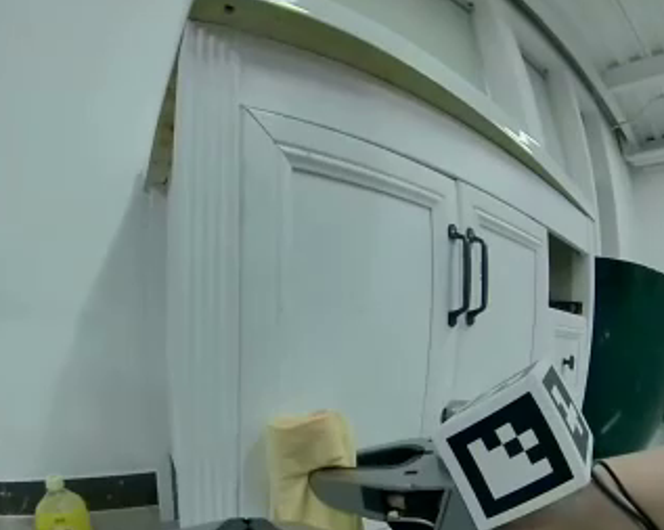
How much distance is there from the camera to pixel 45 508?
0.27 m

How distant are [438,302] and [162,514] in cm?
72.2

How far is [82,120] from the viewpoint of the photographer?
1.985ft

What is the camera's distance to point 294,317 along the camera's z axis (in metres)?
0.28

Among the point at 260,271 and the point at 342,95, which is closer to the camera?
the point at 260,271

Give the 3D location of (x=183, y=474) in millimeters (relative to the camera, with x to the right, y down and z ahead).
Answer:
(-115, 168, 197)

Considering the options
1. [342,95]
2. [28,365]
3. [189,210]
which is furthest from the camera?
[28,365]

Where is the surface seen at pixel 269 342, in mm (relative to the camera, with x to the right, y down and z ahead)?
(-52, 64, 258)

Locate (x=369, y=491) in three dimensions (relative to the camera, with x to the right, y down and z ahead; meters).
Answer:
(0.034, 0.149, 0.183)

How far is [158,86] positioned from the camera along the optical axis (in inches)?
28.33

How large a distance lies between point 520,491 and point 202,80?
0.37m

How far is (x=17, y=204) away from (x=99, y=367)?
0.42m

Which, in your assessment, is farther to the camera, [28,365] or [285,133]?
[28,365]

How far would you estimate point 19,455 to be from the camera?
0.38 meters

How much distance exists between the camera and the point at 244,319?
248mm

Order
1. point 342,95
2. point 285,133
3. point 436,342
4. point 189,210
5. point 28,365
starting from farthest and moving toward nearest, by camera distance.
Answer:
point 28,365 > point 436,342 > point 342,95 > point 285,133 > point 189,210

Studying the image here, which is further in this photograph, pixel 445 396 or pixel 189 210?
pixel 445 396

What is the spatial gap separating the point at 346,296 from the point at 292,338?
7.2 centimetres

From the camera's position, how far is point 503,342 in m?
0.48

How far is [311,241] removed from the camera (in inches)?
11.77

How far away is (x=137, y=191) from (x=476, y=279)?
684 millimetres

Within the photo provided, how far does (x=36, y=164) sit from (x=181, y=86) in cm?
59.2

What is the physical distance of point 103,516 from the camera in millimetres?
435
